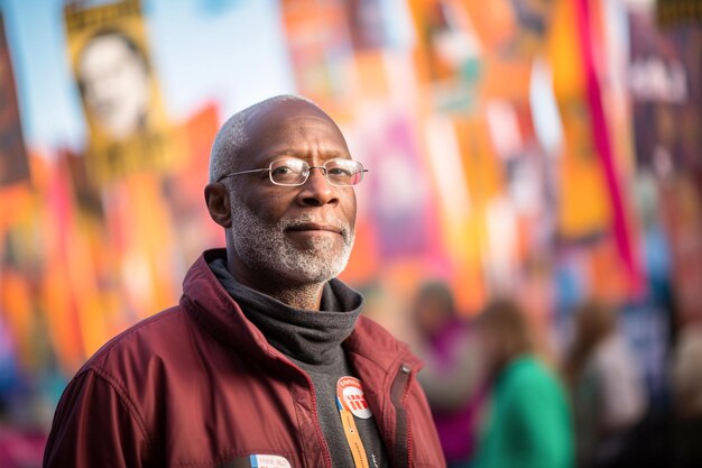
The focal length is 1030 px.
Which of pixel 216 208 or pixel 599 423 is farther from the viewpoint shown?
pixel 599 423

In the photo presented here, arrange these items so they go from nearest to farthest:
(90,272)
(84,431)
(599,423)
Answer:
1. (84,431)
2. (599,423)
3. (90,272)

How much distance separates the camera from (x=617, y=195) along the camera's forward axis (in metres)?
6.36

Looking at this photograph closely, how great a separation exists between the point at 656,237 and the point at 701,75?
1.18m

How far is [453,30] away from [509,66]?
1.32ft

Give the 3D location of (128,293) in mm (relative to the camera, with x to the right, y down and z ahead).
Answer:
(-1495, 399, 6887)

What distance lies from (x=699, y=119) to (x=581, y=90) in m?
1.02

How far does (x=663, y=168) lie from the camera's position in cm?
664

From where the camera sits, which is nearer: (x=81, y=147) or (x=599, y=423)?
(x=599, y=423)

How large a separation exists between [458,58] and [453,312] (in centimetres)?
153

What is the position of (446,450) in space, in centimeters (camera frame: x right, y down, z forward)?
(54, 122, 576)

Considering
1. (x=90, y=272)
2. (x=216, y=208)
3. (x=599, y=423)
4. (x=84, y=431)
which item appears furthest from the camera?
(x=90, y=272)

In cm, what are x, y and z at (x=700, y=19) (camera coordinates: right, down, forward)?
(231, -142, 679)

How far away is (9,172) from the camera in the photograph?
7.50 m

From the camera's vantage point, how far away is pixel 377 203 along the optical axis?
601 cm

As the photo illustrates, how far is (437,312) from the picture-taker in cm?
600

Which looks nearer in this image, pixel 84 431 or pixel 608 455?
pixel 84 431

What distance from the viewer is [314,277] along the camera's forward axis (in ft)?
6.25

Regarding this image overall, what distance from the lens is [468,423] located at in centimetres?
580

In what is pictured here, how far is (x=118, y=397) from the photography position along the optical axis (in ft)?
5.54

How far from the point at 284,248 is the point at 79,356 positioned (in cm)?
567

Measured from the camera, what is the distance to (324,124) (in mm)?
1993

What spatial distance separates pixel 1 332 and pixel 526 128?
13.3 ft
